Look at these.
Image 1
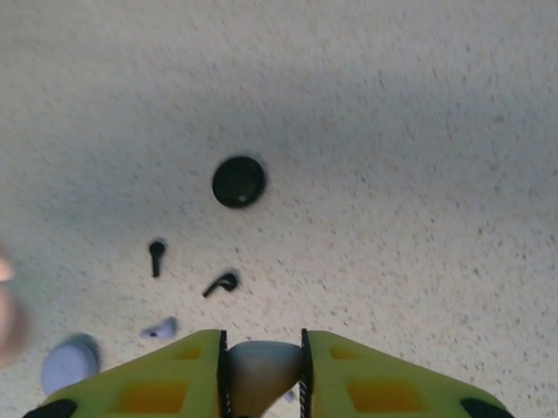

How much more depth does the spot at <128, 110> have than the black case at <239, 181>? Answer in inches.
about 3.1 in
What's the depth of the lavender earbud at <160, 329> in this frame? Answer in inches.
about 14.3 in
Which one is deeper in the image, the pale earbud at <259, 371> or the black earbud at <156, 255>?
the black earbud
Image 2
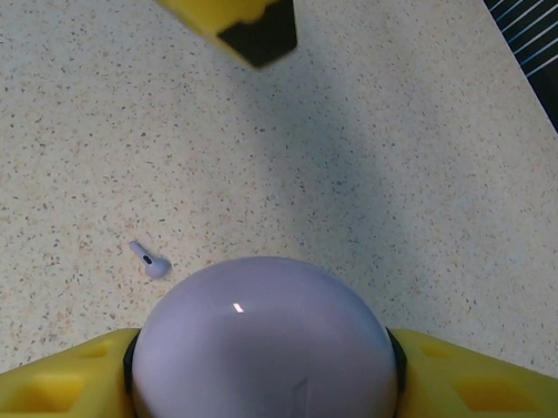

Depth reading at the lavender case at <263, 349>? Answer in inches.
about 2.7 in
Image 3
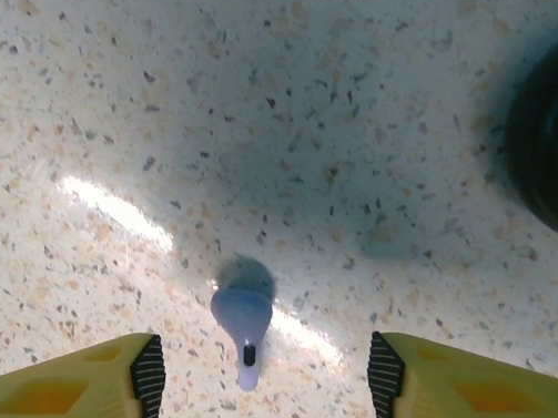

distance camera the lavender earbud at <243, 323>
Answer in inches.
about 4.4 in
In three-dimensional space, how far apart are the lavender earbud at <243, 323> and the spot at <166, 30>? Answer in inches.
about 3.0 in
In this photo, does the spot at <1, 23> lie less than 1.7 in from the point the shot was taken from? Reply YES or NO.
NO
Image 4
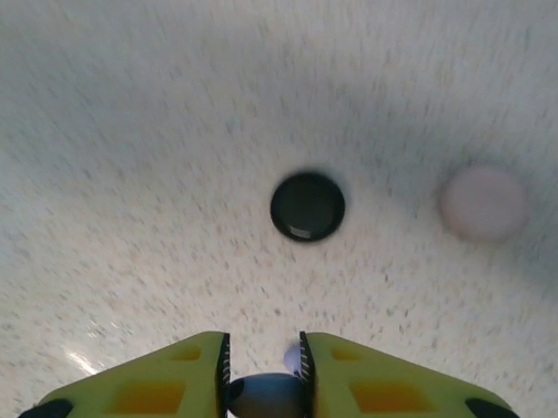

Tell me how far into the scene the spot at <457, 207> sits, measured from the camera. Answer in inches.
about 10.7 in
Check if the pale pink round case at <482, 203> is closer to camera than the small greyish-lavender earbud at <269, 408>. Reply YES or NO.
NO
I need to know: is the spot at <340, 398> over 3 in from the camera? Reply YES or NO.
NO
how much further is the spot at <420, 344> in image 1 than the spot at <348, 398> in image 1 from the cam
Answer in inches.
about 10.2 in
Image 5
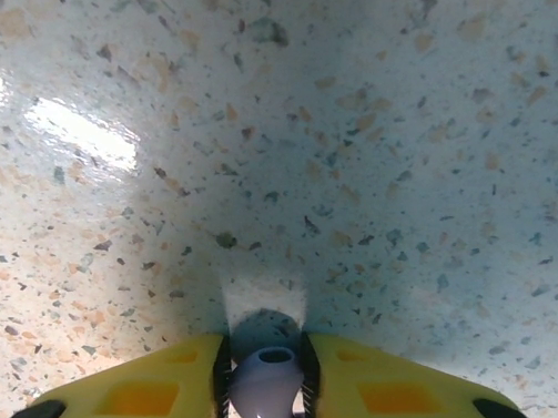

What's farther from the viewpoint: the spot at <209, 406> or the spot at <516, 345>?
the spot at <516, 345>
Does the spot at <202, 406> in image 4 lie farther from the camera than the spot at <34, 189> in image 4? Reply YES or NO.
NO
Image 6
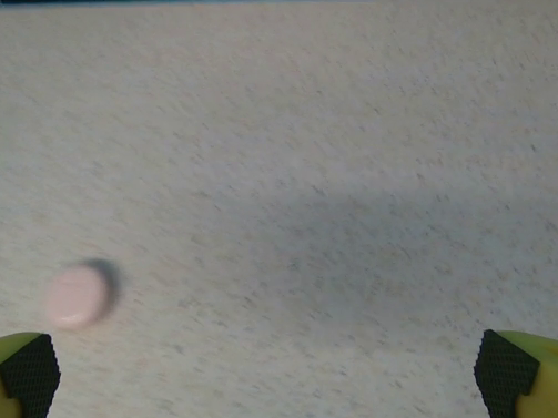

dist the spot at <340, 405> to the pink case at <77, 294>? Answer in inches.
about 7.7 in
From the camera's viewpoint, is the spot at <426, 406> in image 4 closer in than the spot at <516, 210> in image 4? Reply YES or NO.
YES
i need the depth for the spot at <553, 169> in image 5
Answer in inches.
about 2.9 in
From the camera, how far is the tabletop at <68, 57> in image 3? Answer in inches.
about 4.1 in
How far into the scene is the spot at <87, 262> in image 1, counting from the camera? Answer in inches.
about 16.2 in
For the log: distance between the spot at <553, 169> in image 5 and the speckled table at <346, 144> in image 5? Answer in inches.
about 1.4 in
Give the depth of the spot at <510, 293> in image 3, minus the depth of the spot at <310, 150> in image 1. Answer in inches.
-10.9 in
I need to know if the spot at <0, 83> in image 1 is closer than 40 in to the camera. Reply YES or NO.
YES
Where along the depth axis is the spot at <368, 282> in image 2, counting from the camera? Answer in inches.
about 15.0 in
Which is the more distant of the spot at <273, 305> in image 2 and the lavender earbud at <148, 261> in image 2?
the lavender earbud at <148, 261> in image 2
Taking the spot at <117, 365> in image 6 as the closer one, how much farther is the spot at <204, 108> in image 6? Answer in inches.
about 4.9 in
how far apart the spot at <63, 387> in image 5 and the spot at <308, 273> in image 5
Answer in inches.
about 1.8 in
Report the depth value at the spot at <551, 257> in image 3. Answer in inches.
about 4.4 in
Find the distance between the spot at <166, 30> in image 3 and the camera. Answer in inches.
about 4.0 in
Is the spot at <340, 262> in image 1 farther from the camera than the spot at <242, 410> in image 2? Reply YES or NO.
YES
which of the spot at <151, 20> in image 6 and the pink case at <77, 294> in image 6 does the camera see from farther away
the spot at <151, 20> in image 6
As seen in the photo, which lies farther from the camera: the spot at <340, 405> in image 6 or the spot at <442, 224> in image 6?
the spot at <442, 224> in image 6
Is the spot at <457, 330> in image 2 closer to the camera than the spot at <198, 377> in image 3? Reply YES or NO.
NO
